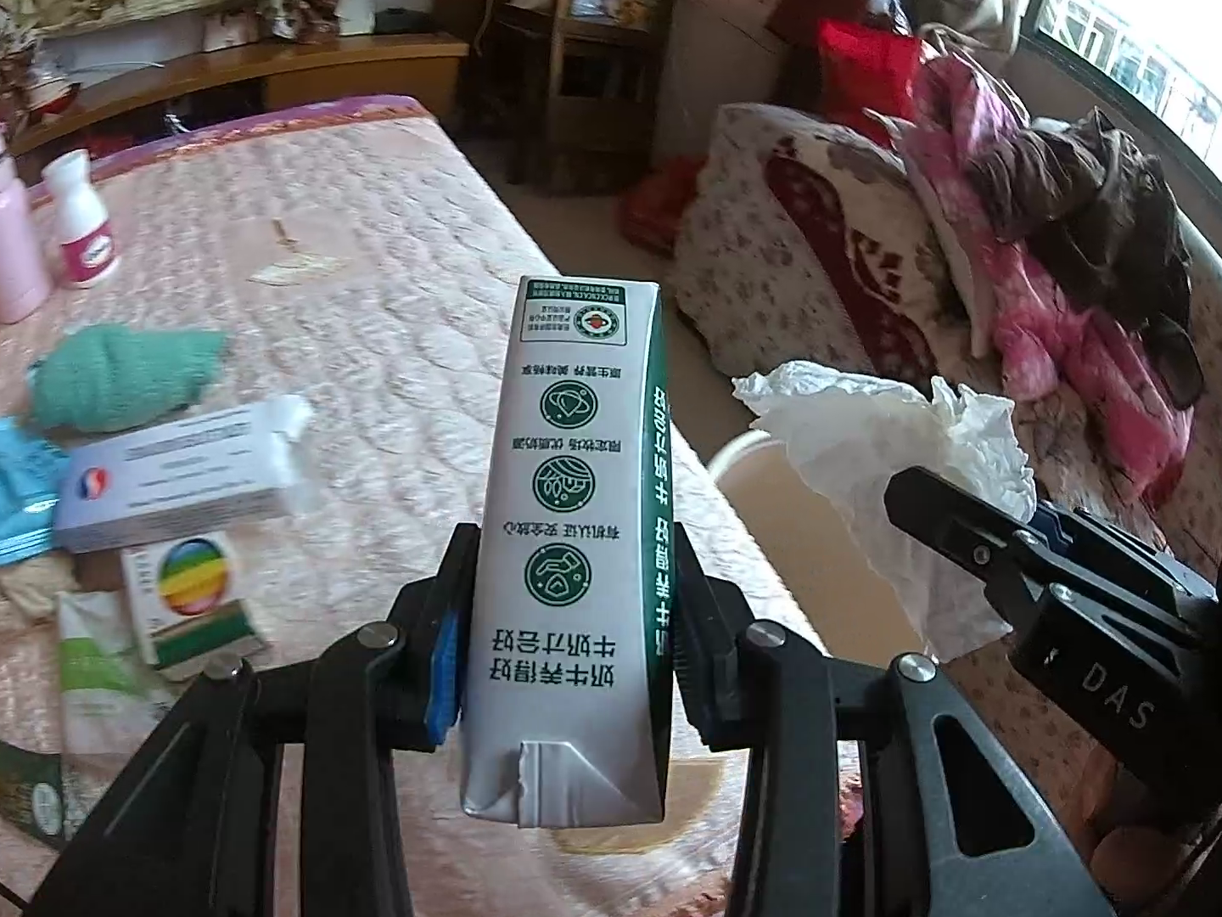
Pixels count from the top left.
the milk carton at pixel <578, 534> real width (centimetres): 3.4
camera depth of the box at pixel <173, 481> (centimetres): 16.1
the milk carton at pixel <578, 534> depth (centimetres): 8.7
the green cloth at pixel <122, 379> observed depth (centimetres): 19.6
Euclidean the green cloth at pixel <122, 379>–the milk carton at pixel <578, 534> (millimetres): 256
